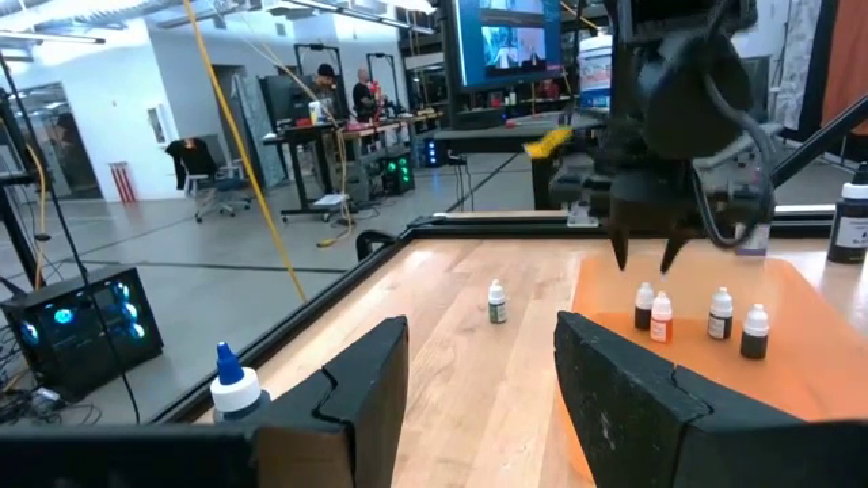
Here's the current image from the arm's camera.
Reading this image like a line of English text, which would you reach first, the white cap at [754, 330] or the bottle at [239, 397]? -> The bottle.
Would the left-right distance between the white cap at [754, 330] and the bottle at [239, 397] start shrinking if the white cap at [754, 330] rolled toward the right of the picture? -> No.
